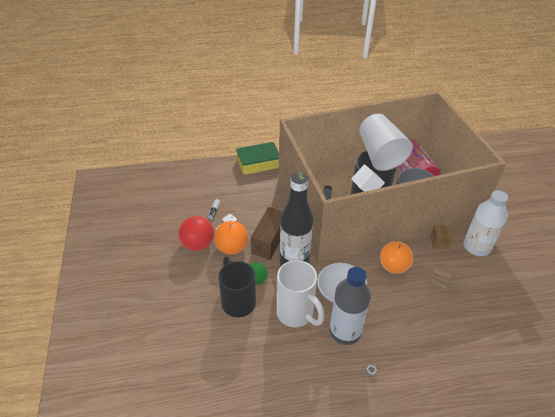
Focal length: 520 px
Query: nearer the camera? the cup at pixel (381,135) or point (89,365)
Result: Point (89,365).
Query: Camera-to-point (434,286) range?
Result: Roughly 1017 millimetres.
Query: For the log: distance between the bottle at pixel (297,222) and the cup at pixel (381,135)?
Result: Roughly 268 millimetres.
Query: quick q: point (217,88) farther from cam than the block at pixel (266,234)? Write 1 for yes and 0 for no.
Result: 1
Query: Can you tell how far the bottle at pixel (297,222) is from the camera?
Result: Roughly 929 millimetres.
